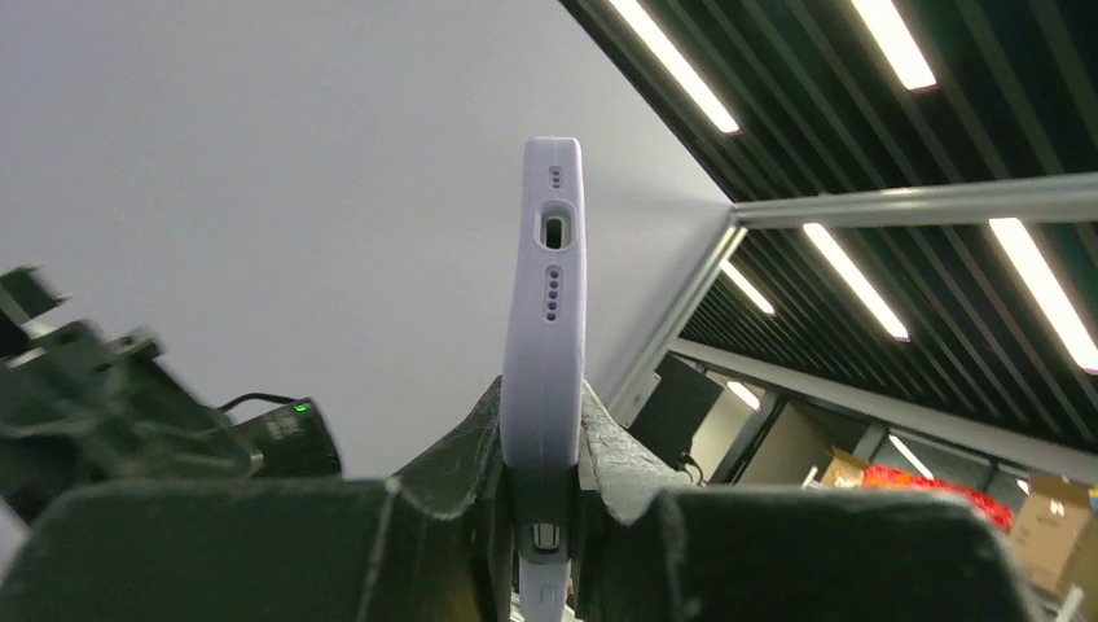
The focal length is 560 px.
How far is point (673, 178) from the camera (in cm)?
86.6
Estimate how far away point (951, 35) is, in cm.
165.2
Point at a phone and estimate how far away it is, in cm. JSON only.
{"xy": [547, 327], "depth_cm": 9.0}
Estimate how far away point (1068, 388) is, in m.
2.816
